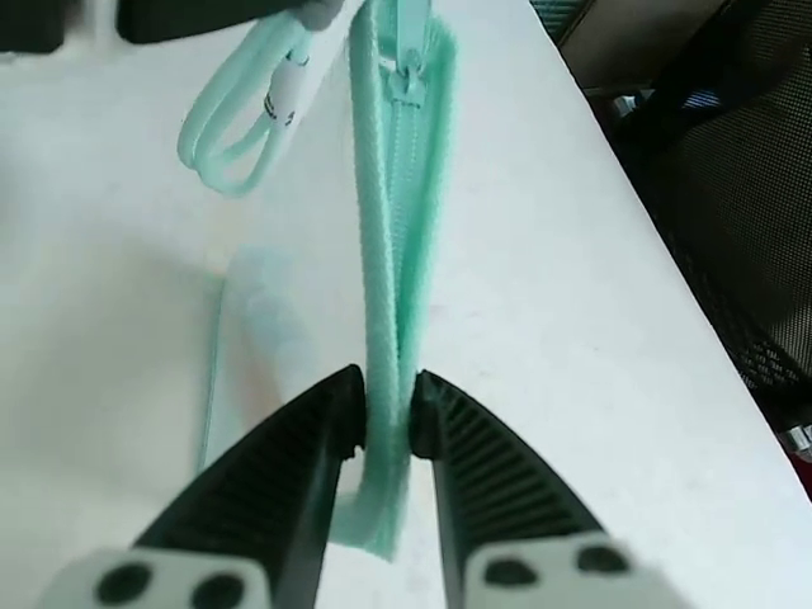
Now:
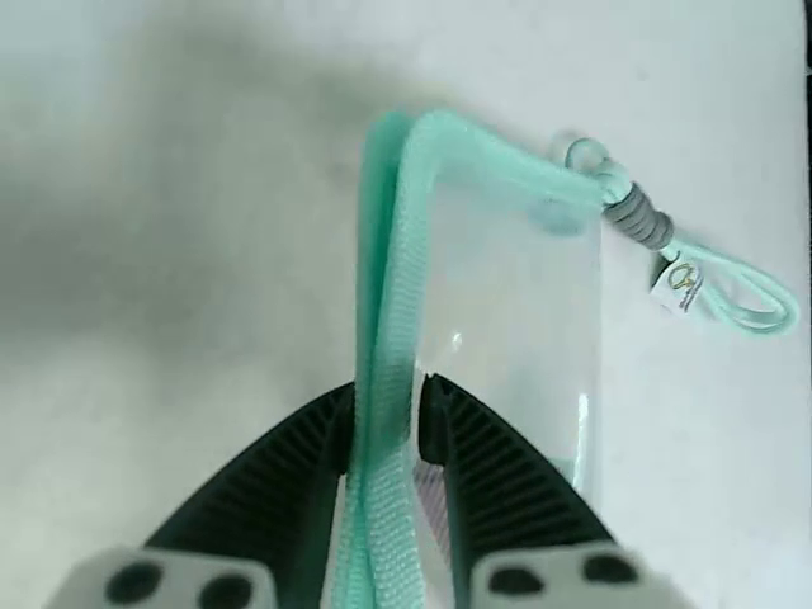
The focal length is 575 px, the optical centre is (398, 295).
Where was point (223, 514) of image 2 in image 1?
on the gripper
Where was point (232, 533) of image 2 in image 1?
on the gripper
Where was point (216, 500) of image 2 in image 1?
on the gripper
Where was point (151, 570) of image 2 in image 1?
on the gripper
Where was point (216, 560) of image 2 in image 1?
on the gripper
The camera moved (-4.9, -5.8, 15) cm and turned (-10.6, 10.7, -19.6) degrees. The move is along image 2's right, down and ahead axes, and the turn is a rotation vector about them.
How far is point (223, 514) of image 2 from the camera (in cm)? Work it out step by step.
In image 1: it moves with the camera, so can't triangulate
Depth: about 9.0 cm
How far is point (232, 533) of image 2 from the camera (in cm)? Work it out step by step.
In image 1: it moves with the camera, so can't triangulate
Depth: about 8.7 cm
